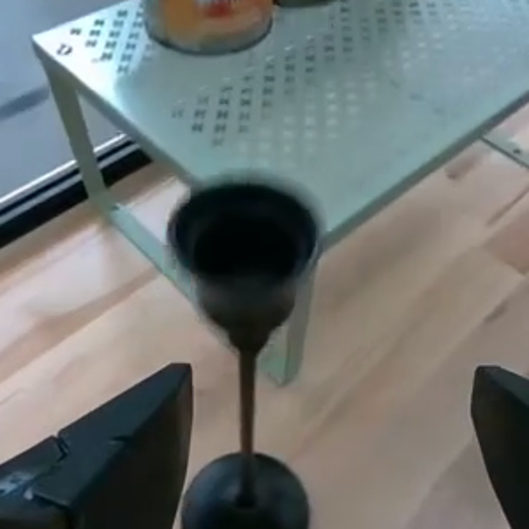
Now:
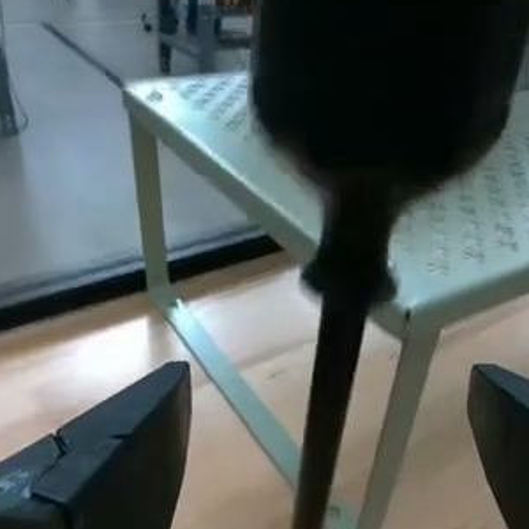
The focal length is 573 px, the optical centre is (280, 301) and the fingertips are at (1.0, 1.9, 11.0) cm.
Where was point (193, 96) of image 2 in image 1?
[98, 40]
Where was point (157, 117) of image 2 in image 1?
[71, 74]
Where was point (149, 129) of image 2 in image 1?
[65, 82]
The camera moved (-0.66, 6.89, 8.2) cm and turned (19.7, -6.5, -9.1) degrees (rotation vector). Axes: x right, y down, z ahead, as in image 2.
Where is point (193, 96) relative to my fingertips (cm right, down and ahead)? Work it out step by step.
Match in image 1: (98, 40)
Lens distortion: small
With the camera's turn undone = (98, 40) rotated by (-19.7, 6.5, 9.1) degrees = (204, 239)
Disparity in y = 239 − 96 = 143 px
Pixels from centre = 239 − 301 = -62 px
Depth = (focal length × move down − pixels from centre × move ahead) / disparity = (573 × 6.89 − (-62) × 8.2) / 143 = (3947.97 − (-508.4)) / 143 = 4456.37 / 143 = 31.2 cm
Right of the camera = (x − centre x) × depth / focal length = (193 − 280) × 31.2 / 573 = -4.7 cm
Down from the camera = (y − centre y) × depth / focal length = (96 − 301) × 31.2 / 573 = -11.2 cm
From the fingertips = (right, down, depth) − fingertips = (-4.7, -11.2, 31.2) − (1.0, 1.9, 11.0) = (-5.7, -13.1, 20.2) cm
Between the fingers? no
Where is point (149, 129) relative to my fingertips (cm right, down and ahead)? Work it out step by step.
Match in image 1: (65, 82)
Lens distortion: small
With the camera's turn undone = (65, 82) rotated by (-19.7, 6.5, 9.1) degrees = (168, 269)
Disparity in y = 269 − 129 = 140 px
Pixels from centre = 269 − 301 = -32 px
Depth = (focal length × move down − pixels from centre × move ahead) / disparity = (573 × 6.89 − (-32) × 8.2) / 140 = (3947.97 − (-262.4)) / 140 = 4210.37 / 140 = 30.1 cm
Right of the camera = (x − centre x) × depth / focal length = (149 − 280) × 30.1 / 573 = -6.9 cm
Down from the camera = (y − centre y) × depth / focal length = (129 − 301) × 30.1 / 573 = -9.0 cm
From the fingertips = (right, down, depth) − fingertips = (-6.9, -9.0, 30.1) − (1.0, 1.9, 11.0) = (-7.9, -10.9, 19.1) cm
Between the fingers? no
